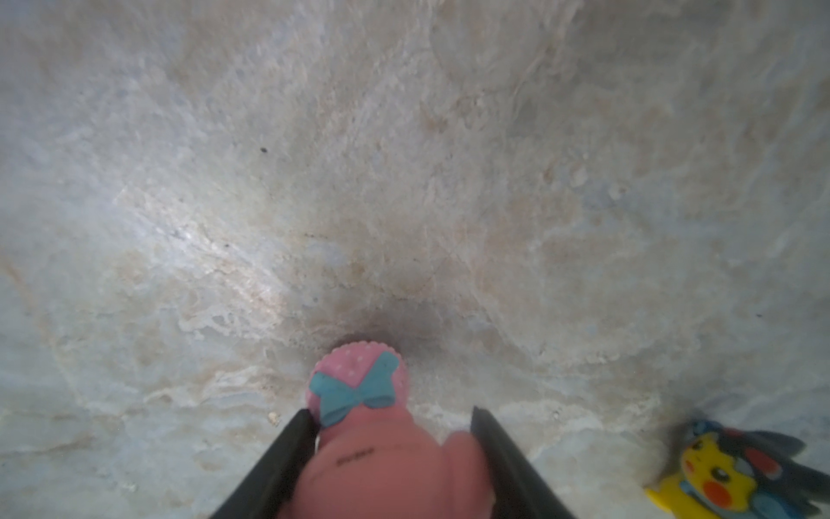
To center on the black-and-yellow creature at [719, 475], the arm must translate right.
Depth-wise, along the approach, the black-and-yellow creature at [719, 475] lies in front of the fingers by 12 mm.
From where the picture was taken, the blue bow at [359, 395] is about 86 mm away.
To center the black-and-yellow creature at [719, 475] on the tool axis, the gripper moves 139 mm to the right and 46 mm down.
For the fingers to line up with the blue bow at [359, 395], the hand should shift 11 mm to the left.
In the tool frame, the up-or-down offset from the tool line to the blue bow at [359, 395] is 16 mm up.
